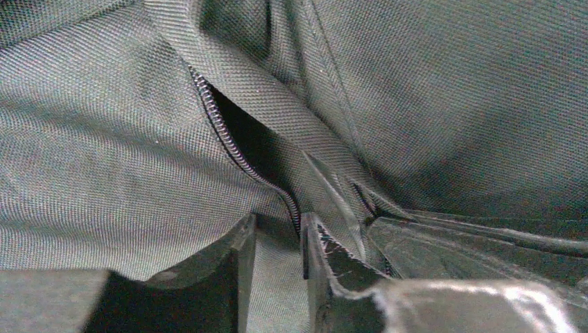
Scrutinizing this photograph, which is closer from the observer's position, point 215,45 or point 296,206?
point 215,45

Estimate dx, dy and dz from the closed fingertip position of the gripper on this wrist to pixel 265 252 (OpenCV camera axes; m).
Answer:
(-0.009, 0.017, 0.001)

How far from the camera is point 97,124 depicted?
10.6 centimetres

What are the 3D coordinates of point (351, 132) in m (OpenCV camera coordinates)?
(0.022, -0.015, 0.121)

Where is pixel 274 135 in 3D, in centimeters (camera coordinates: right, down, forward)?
(-1.0, -1.4, 12.5)

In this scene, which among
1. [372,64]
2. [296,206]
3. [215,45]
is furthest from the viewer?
[296,206]

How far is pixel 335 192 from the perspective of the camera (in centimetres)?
13.4

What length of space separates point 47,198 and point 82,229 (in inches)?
0.75

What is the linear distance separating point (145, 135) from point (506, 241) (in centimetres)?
13.0

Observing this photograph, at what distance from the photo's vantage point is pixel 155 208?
129 millimetres

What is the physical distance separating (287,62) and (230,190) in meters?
0.059

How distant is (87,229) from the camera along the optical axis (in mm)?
128

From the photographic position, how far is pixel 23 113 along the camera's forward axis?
4.07 inches

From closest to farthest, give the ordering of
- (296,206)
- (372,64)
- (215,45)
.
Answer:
(215,45), (372,64), (296,206)

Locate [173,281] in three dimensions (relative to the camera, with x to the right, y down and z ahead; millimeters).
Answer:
(-28, 25, 67)

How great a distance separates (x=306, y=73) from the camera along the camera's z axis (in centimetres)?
11.0

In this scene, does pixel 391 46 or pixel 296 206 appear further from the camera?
pixel 296 206

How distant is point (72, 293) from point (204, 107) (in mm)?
74

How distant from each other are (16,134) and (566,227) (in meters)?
0.193

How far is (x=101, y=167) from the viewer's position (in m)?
0.117

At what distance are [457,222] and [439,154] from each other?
28 mm

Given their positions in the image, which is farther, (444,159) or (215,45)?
(444,159)

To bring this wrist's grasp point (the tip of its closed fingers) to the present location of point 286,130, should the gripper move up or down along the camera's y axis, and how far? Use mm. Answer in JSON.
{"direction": "up", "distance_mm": 38}

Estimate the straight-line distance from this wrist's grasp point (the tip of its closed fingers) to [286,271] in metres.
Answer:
0.029

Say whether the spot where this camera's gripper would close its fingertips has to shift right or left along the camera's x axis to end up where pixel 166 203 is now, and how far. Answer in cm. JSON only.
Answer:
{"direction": "left", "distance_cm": 5.0}

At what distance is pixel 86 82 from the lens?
9.6 centimetres

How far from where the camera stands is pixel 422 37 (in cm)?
10.1
